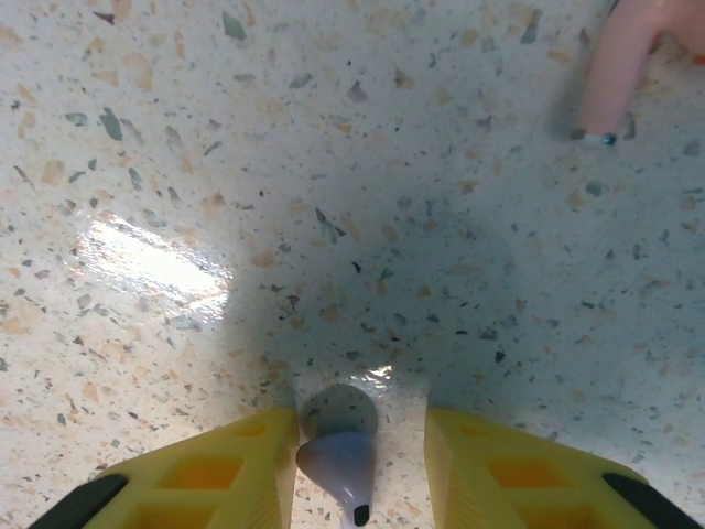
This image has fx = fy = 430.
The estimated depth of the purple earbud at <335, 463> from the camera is three inches.
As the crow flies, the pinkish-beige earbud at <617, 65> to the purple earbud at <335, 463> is three inches.
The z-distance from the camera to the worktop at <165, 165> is three inches.
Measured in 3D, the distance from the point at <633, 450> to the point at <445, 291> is two inches.
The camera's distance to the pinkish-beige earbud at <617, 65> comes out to two inches.
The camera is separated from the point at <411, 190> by three inches.
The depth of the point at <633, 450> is four inches.
